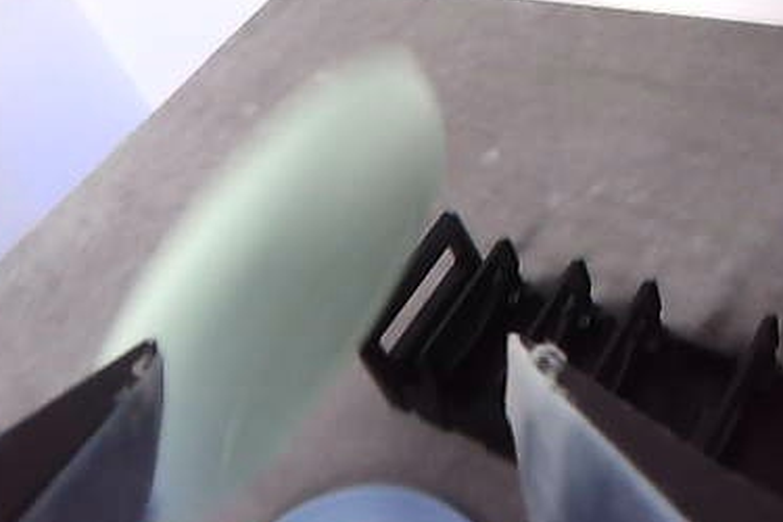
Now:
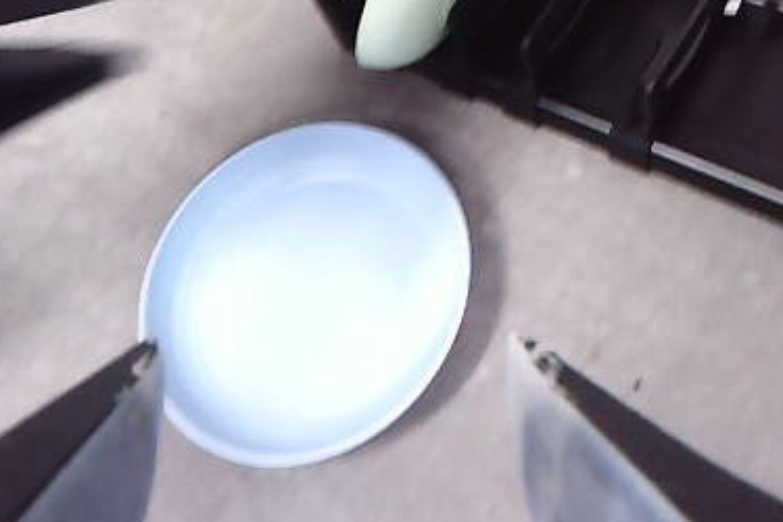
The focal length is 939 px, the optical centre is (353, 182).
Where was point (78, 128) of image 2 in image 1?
hidden
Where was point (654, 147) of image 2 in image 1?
out of view
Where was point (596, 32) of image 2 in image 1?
[635, 402]
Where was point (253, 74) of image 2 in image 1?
[305, 431]
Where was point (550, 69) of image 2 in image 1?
hidden
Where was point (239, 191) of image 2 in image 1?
out of view
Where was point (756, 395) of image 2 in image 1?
out of view
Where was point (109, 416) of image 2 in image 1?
on the gripper
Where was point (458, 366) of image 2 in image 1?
out of view
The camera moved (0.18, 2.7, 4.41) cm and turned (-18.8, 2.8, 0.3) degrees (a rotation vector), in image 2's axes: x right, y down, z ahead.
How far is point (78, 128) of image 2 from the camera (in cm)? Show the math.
Same point in image 1: hidden, so can't triangulate
Depth by eye ≈ 67.2 cm
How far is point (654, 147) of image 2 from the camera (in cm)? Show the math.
Same point in image 1: out of view, so can't triangulate
Depth by eye ≈ 49.0 cm
